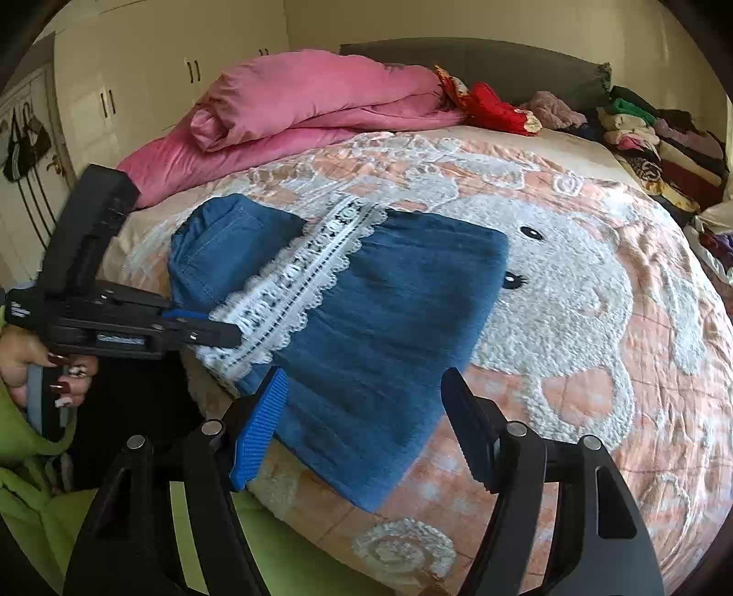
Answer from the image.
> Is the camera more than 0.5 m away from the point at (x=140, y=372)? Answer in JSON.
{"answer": false}
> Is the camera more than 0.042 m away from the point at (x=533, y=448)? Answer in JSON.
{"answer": true}
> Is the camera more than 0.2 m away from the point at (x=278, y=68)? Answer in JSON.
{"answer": true}
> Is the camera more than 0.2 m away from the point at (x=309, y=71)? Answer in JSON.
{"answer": true}
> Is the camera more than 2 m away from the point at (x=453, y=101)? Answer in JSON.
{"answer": false}
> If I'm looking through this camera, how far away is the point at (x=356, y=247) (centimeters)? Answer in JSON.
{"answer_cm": 23.3}
